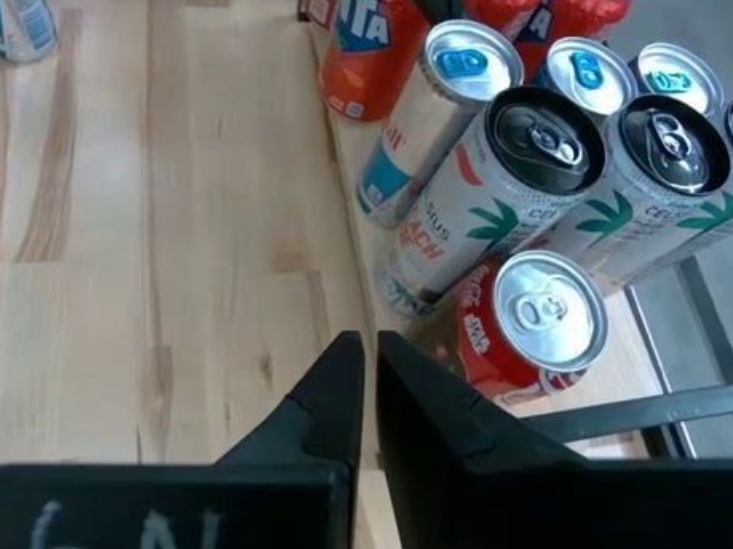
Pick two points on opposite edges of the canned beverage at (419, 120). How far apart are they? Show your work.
Physical size: about 12.9 cm
Opposite edges: (357, 192), (496, 33)
Size in pixels = sqrt((496 - 357)^2 + (192 - 33)^2) = 211 px
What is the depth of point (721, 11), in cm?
214.4
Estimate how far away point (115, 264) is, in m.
0.359
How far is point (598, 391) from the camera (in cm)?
34.4
